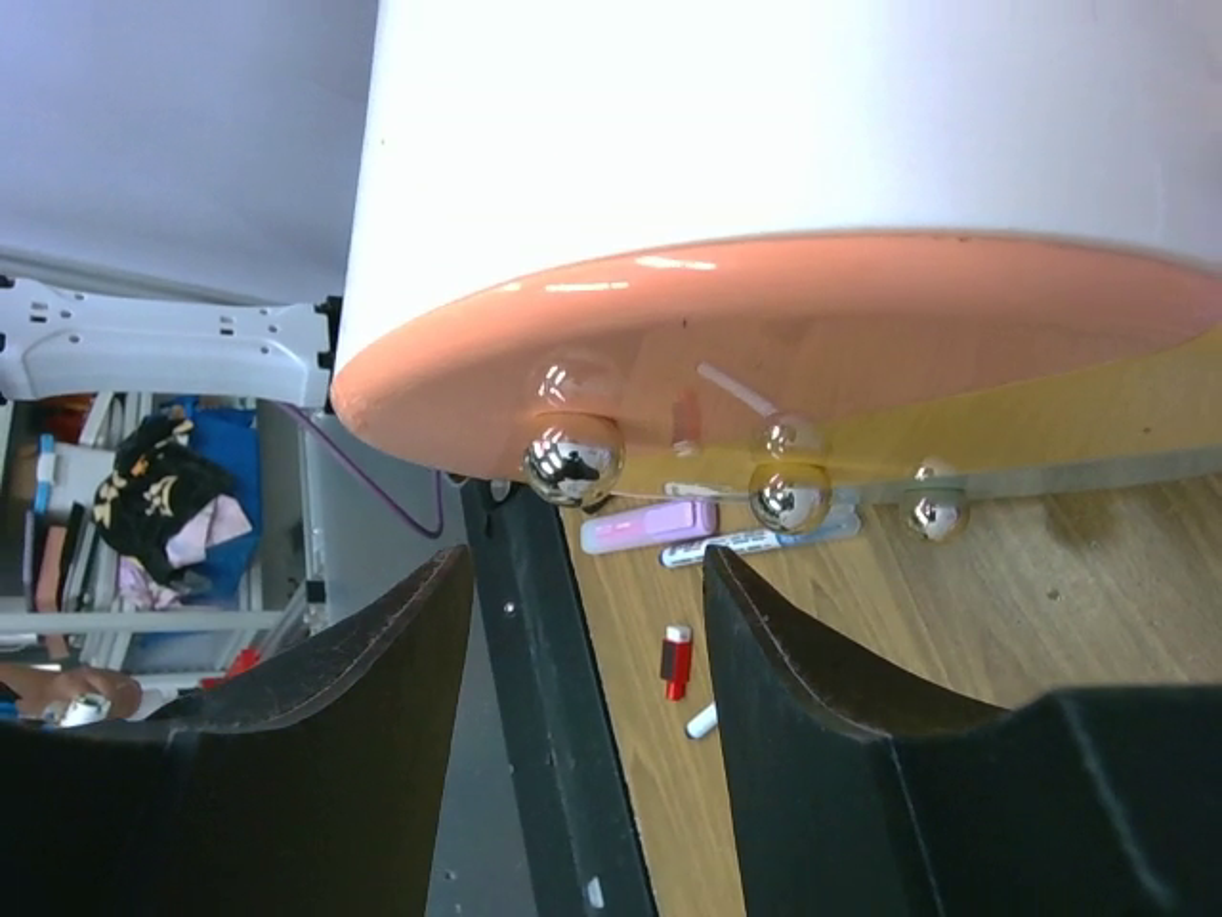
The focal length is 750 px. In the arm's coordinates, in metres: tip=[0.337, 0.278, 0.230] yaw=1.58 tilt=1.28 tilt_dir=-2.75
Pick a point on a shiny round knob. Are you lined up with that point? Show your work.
Shiny round knob: at (575, 453)
Going straight down, the gripper lands at: (1049, 586)
Gap right in the image ≈ -0.006 m
Gap up in the image ≈ 0.023 m
Image right, in the arm's axes = (cos(yaw), sin(yaw)) = (cos(1.58), sin(1.58)) = (-0.009, 1.000)
Image up, in the arm's axes = (-sin(yaw), cos(yaw)) = (-1.000, -0.009)
Move = gap right × image right + gap up × image up = -0.006 × (-0.009, 1.000) + 0.023 × (-1.000, -0.009) = (-0.023, -0.006) m
New position = tip + move = (0.337, 0.278) + (-0.023, -0.006) = (0.314, 0.272) m
Distance to move = √((-0.023)² + (-0.006)²) = 0.024 m
Lined up (within 0.02 m)? 0.024 ≥ 0.02, so no
